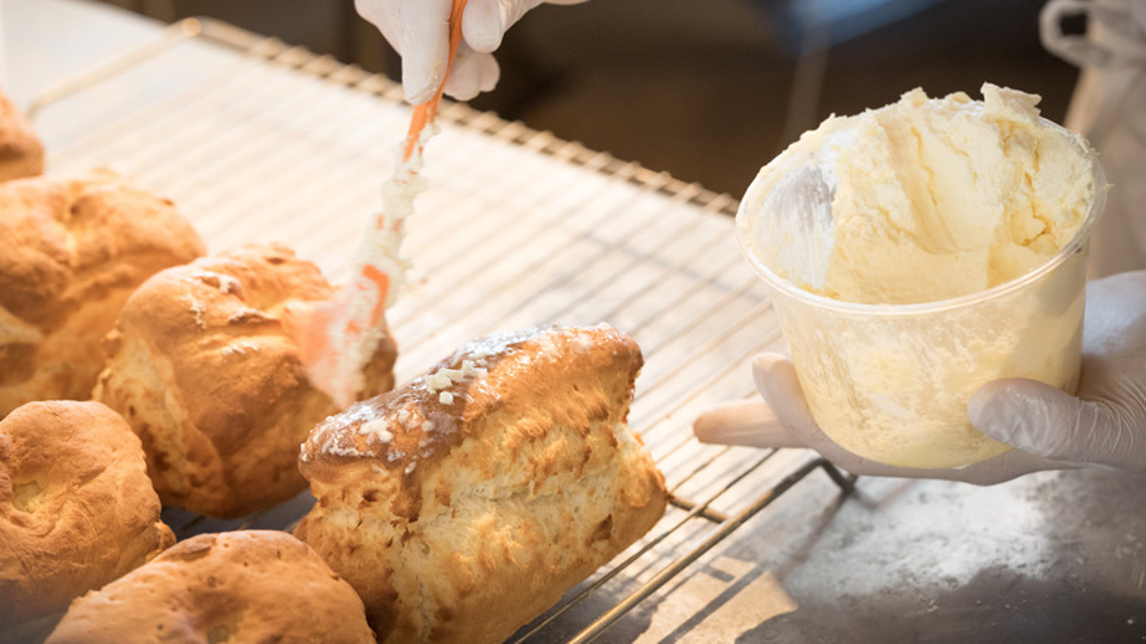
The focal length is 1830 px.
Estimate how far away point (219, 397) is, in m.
0.648
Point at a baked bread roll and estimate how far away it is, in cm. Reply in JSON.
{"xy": [222, 378], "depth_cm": 65.0}
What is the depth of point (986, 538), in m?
0.674
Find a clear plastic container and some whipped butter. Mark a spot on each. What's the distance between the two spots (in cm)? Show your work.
Clear plastic container: pixel (927, 350), depth ≈ 57.0 cm
Whipped butter: pixel (926, 263), depth ≈ 58.3 cm
Gap in the image plane ≈ 2.8 cm
Depth gap = 58.3 - 57.0 = 1.3 cm
Total distance = sqrt(gap in the image plane^2 + depth gap^2) = sqrt(2.8^2 + 1.3^2) = 3.1 cm
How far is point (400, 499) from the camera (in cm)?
58.0
